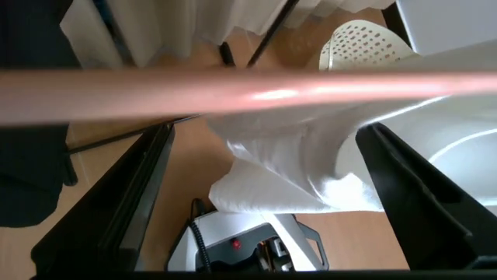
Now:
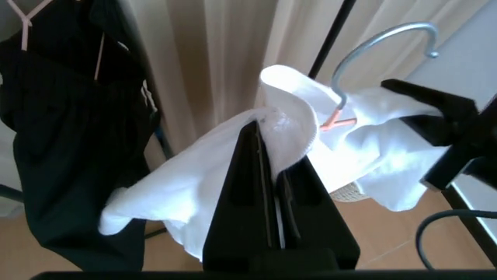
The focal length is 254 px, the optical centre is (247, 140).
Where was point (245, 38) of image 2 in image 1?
out of view
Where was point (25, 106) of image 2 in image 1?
out of view
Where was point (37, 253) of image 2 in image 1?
out of view
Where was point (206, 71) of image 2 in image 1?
out of view
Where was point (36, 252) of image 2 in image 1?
out of view
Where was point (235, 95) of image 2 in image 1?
out of view
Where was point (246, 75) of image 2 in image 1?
out of view
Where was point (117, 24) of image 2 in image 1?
out of view
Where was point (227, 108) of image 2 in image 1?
out of view
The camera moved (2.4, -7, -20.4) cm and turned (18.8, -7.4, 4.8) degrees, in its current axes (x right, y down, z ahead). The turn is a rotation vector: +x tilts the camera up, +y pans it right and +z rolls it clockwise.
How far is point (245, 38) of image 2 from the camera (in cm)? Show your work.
In image 1: out of view, so can't triangulate
Estimated depth ≈ 70.4 cm
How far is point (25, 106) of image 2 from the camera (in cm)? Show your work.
In image 1: out of view, so can't triangulate
Estimated depth ≈ 26.3 cm
